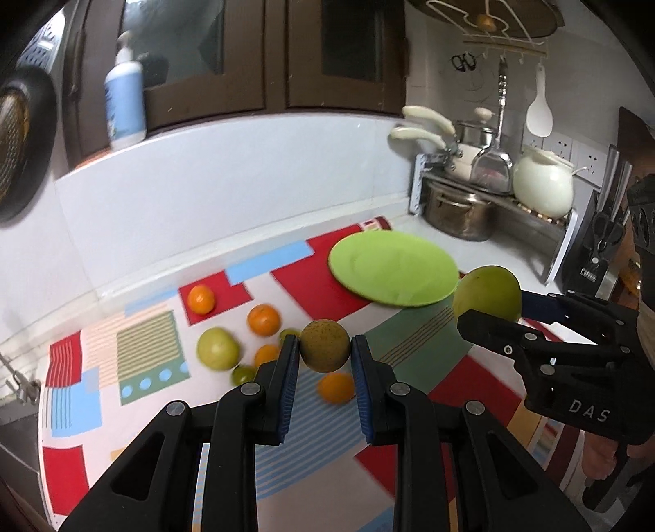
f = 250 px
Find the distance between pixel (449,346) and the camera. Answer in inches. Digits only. 11.2
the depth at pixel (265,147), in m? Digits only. 0.355
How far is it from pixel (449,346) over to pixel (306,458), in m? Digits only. 0.214
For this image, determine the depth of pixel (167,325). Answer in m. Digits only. 0.308
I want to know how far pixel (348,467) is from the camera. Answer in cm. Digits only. 17.6
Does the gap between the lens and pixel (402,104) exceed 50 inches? No
